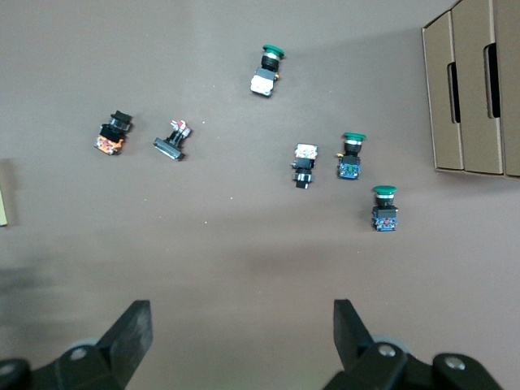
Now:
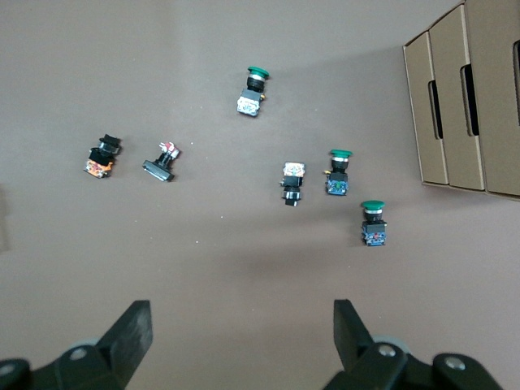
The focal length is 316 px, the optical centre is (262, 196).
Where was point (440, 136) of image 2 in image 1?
[457, 120]
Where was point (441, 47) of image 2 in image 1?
[464, 27]
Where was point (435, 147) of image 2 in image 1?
[451, 132]
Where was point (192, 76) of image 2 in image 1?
[206, 54]
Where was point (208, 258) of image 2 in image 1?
[216, 239]
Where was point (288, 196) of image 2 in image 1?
[300, 178]
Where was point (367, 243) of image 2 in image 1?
[377, 228]
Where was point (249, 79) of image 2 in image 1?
[264, 57]
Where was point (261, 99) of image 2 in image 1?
[275, 79]
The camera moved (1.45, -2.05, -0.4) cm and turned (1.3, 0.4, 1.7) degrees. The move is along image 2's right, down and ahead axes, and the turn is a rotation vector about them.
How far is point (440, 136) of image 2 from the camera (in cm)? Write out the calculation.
Match in image 1: (457, 120)
Lens distortion: small
Corrected for the turn = (457, 120) rotated by (-1.3, -0.4, -1.7) degrees = (451, 122)
Parallax in y = 122 − 136 = -14 px
Pixels from centre = 122 − 196 = -74 px
Depth = (focal length × move down − pixels from centre × move ahead) ÷ parallax = (316 × (-2.05) − (-74) × (-0.4)) ÷ (-14) = (-647.8 − 29.6) ÷ (-14) = -677.4 ÷ (-14) = 48.4 cm
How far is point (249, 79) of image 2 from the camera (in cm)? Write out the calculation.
Match in image 1: (264, 57)
Lens distortion: small
Corrected for the turn = (264, 57) rotated by (-1.3, -0.4, -1.7) degrees = (258, 66)
Parallax in y = 66 − 79 = -13 px
Pixels from centre = 66 − 196 = -130 px
Depth = (focal length × move down − pixels from centre × move ahead) ÷ parallax = (316 × (-2.05) − (-130) × (-0.4)) ÷ (-13) = (-647.8 − 52) ÷ (-13) = -699.8 ÷ (-13) = 53.8 cm
